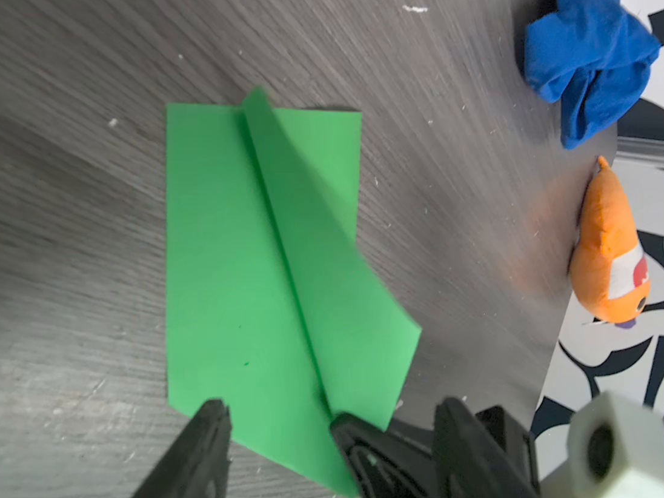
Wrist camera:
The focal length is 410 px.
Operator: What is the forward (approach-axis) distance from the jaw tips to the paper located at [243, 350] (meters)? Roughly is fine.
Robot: 0.06
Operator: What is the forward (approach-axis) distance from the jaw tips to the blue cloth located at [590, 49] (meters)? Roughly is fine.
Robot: 0.23
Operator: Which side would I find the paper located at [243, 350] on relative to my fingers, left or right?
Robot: left
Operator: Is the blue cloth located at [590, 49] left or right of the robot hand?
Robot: right
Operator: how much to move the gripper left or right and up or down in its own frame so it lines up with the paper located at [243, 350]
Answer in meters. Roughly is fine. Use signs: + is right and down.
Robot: [-0.03, 0.04]
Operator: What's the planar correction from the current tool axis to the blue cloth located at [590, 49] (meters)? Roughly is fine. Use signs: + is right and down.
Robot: [0.19, -0.04]
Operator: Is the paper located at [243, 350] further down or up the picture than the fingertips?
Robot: up
